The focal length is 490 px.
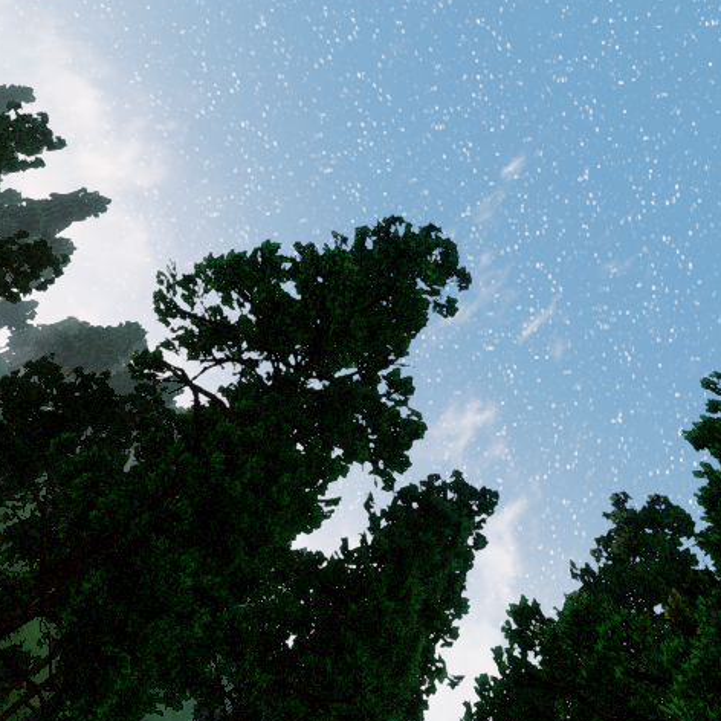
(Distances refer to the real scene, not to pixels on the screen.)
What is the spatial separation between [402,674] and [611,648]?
34.8 feet

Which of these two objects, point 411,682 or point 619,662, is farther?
point 411,682

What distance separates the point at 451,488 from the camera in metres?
48.3

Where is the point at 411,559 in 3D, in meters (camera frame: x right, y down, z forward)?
(2.67, 9.83, 24.95)

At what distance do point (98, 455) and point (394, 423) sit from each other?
52.0ft

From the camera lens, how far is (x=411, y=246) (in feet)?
122

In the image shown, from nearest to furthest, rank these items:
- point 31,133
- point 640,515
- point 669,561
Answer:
1. point 669,561
2. point 640,515
3. point 31,133

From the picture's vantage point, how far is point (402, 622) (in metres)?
20.2

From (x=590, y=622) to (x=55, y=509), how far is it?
124 ft

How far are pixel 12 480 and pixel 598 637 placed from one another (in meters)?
39.4

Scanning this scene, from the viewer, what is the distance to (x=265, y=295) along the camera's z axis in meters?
31.4

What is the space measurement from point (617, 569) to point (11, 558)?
58425mm

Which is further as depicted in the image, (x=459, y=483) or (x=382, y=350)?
(x=459, y=483)

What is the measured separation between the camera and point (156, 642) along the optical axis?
747 inches

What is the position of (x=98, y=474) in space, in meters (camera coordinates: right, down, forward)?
(-10.61, 4.56, 21.59)

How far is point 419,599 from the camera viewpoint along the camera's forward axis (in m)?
25.7

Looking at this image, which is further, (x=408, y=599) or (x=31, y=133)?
(x=31, y=133)

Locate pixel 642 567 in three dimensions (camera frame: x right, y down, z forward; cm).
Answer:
(2911, 2115, 4926)

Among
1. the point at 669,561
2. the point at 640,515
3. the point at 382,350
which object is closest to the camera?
the point at 382,350

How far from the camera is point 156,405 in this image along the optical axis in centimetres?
5375

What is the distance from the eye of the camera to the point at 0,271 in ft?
165

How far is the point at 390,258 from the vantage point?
39746 mm

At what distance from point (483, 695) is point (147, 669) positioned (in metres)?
12.4
